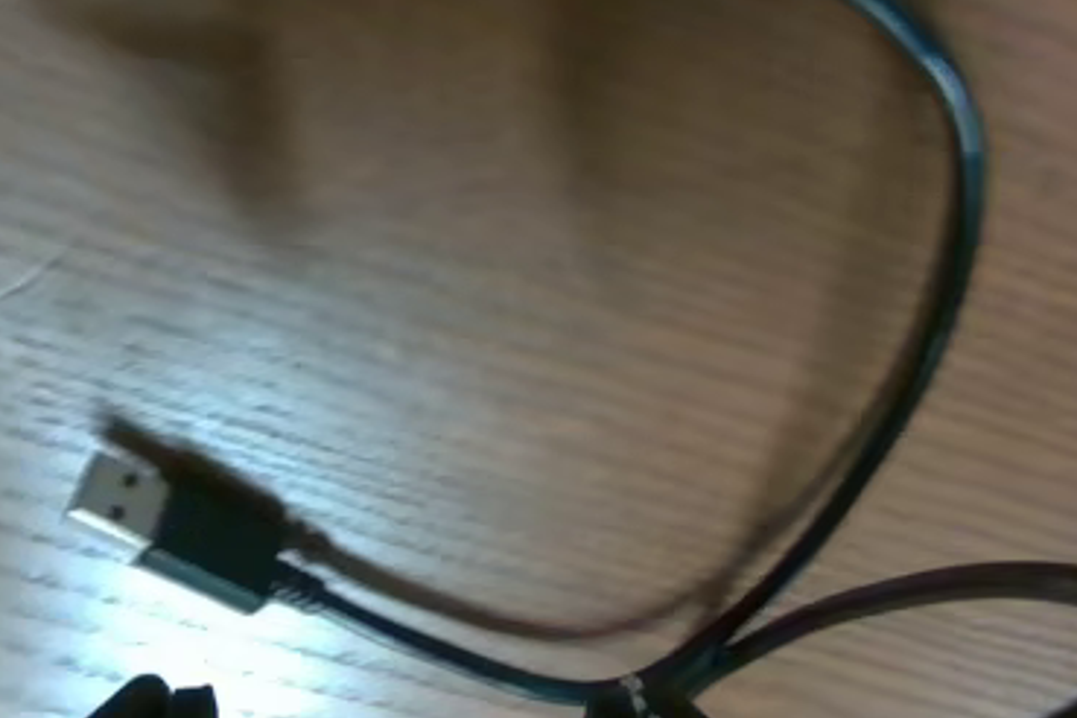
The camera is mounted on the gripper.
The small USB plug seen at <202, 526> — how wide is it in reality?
about 17 millimeters

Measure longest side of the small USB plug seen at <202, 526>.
about 34 millimeters

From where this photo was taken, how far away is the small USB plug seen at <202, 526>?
about 150 millimeters

